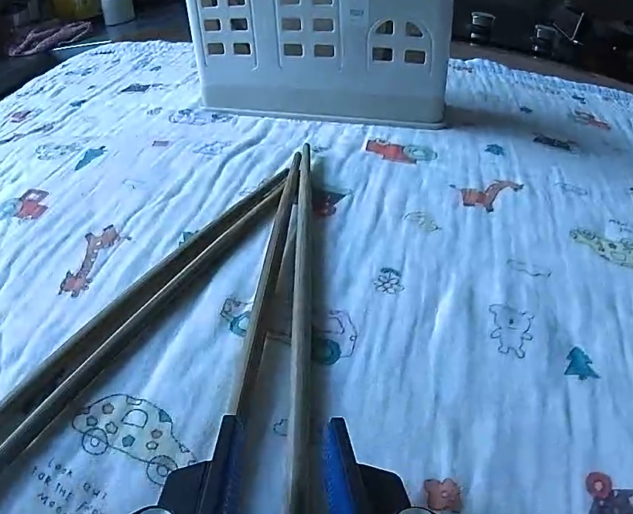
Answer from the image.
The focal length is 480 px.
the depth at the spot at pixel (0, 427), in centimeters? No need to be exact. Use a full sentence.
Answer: In this image, the depth of the spot at pixel (0, 427) is roughly 14 centimeters.
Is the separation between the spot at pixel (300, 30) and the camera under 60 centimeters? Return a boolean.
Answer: True
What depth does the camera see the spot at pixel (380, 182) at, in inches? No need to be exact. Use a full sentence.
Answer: The spot at pixel (380, 182) appears at a camera distance of 10 inches.
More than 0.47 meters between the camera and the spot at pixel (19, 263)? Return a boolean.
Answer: False
